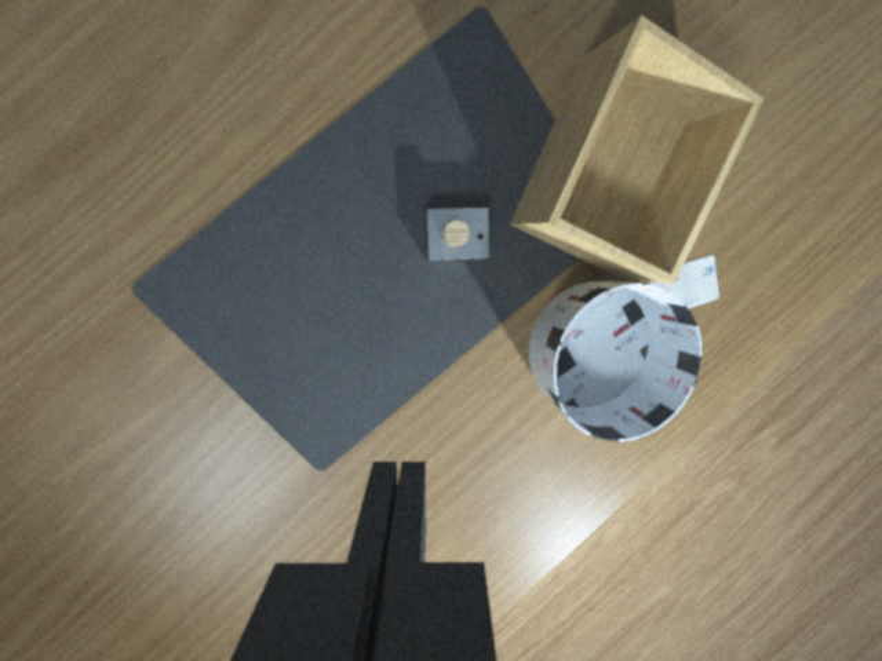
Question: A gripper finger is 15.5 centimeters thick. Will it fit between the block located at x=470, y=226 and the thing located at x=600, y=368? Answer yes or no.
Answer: no

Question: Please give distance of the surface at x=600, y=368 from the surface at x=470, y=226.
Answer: 23.2 centimeters

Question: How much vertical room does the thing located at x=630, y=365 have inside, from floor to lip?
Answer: 7.6 centimeters

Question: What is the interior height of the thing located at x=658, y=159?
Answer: 8.9 centimeters

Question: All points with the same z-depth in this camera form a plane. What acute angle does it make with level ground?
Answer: 17°

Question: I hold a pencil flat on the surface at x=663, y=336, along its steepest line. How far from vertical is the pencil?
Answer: 5°

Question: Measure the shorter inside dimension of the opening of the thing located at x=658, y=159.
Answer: 12.5 centimeters

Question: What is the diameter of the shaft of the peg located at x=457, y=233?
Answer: 2.4 centimeters

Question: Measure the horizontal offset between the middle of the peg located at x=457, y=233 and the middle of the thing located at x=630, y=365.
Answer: 21.3 centimeters

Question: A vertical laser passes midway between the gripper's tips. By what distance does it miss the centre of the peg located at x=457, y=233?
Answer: 11.5 centimeters

